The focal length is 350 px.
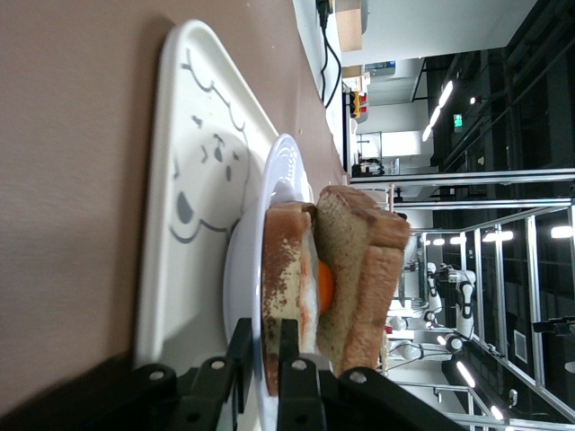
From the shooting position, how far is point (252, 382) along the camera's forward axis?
227 millimetres

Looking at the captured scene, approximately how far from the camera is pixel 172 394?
0.109 metres

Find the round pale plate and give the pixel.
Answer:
(247, 270)

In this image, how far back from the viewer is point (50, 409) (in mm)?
101

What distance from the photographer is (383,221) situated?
0.175 meters

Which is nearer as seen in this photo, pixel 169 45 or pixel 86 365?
pixel 86 365

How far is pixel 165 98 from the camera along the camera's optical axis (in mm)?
157

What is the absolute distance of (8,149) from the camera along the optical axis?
9.2cm

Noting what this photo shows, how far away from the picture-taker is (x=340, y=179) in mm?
1202

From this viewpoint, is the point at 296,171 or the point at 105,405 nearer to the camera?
the point at 105,405

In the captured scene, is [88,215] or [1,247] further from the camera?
[88,215]

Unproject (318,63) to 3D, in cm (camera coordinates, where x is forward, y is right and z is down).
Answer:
(73.0, 5.9, -32.9)

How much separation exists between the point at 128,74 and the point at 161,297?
0.296ft

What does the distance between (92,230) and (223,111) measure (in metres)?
0.131

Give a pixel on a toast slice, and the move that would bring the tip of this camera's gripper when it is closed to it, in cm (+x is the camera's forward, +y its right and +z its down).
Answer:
(287, 259), offset (0.5, 0.9, -4.3)

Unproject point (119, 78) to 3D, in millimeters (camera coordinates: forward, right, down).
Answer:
(134, -66, -55)

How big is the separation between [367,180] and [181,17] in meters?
1.251

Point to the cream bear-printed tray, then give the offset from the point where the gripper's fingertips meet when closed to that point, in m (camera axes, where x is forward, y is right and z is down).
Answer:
(180, 135), offset (0.008, -0.044, -0.104)

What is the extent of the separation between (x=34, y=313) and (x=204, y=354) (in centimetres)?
10.8

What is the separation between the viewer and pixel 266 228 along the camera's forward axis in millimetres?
179
